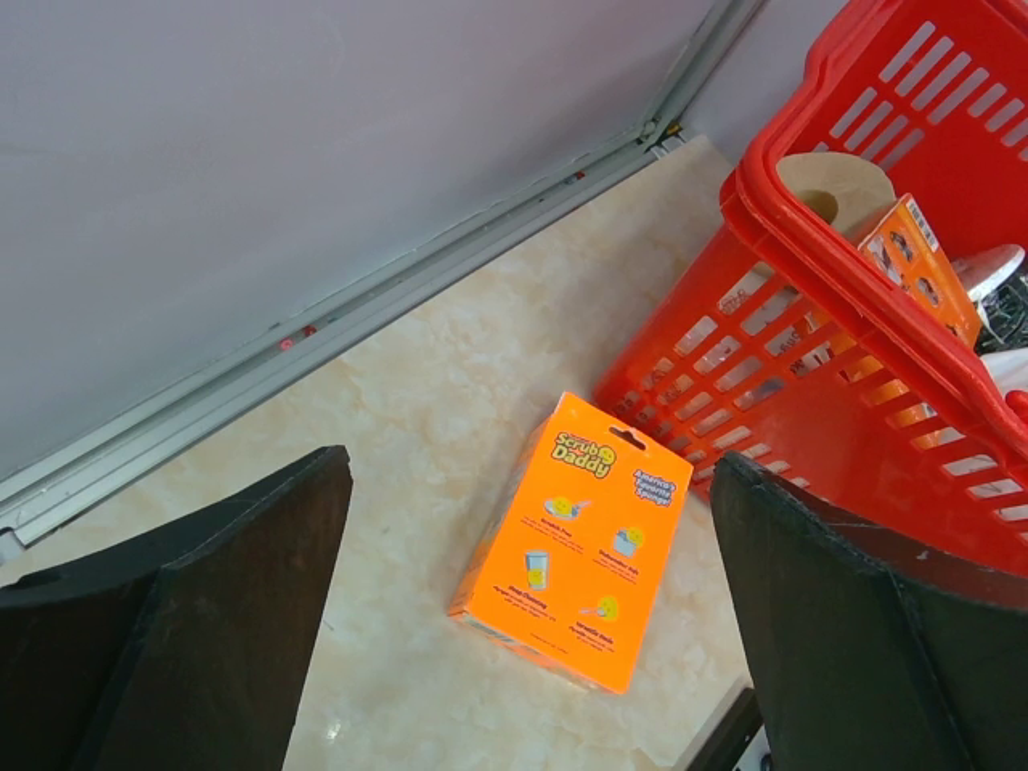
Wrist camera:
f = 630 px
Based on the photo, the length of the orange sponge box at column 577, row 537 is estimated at 15.3 centimetres.
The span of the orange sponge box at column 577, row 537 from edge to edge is 10.3 centimetres.
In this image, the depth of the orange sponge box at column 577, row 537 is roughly 36.8 centimetres.
